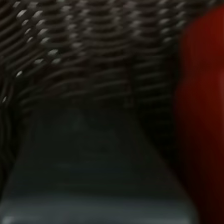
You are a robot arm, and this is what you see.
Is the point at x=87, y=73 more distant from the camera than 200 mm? yes
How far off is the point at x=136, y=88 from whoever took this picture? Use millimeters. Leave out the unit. 242
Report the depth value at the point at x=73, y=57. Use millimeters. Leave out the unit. 239
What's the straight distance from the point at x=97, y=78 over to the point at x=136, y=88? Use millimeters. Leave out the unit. 19
